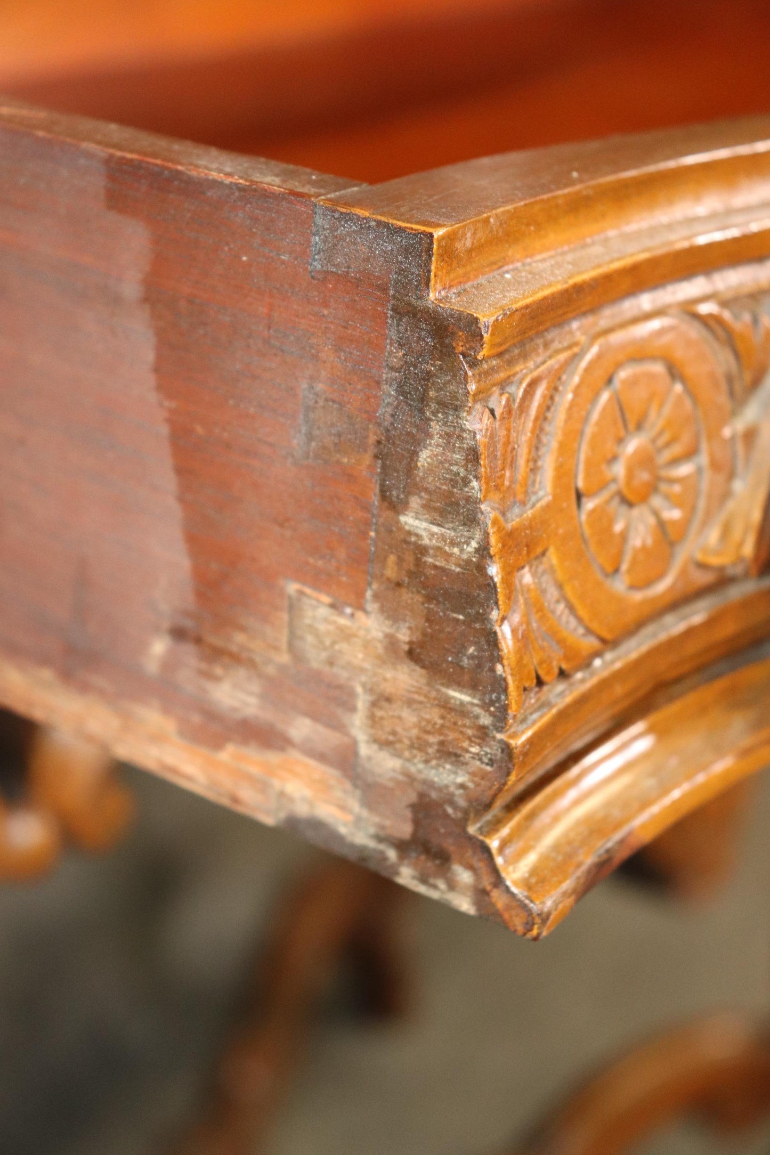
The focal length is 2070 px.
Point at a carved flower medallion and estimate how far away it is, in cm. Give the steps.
Pixel: (639, 472)
Edges: (629, 588), (650, 359)
Size in the image = sqrt((650 - 629)^2 + (588 - 359)^2) = 230 px
Actual size: about 3.7 cm
Distance = focal length * actual size / size in the image = 2070 * 3.7 / 230 = 33.3 cm
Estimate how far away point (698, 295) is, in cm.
33.3
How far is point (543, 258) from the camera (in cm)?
30.4
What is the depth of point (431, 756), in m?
0.322
